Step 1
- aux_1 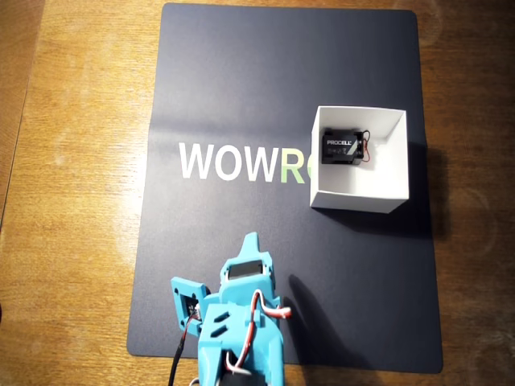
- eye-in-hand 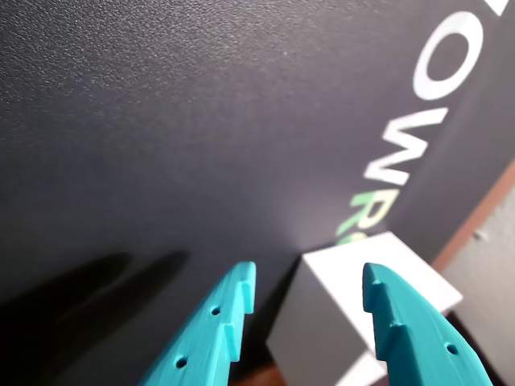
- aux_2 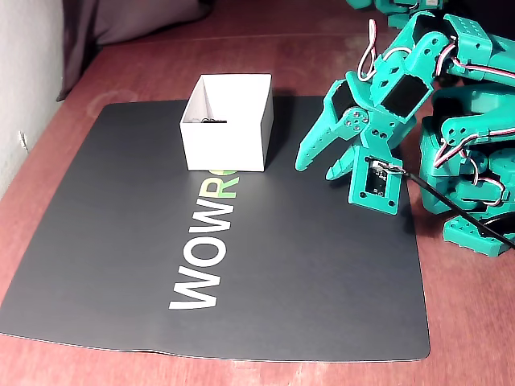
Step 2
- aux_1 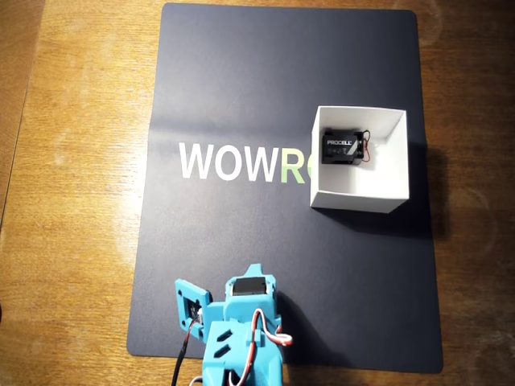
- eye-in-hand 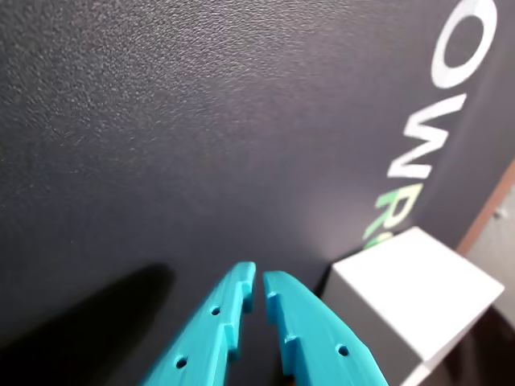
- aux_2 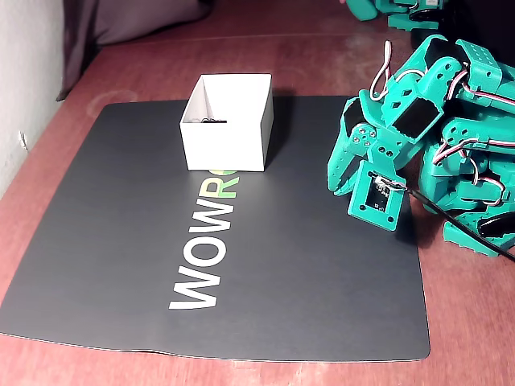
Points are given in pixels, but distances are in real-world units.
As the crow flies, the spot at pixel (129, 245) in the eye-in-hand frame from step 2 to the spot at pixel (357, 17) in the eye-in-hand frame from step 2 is 13.1 centimetres.
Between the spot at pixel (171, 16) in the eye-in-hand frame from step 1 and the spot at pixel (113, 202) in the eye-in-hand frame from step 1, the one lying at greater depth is the spot at pixel (113, 202) in the eye-in-hand frame from step 1.
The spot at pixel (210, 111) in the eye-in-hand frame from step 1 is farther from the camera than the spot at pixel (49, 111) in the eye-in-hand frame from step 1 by 2.4 centimetres.
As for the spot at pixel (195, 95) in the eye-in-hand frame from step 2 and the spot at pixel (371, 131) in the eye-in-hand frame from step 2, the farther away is the spot at pixel (371, 131) in the eye-in-hand frame from step 2.
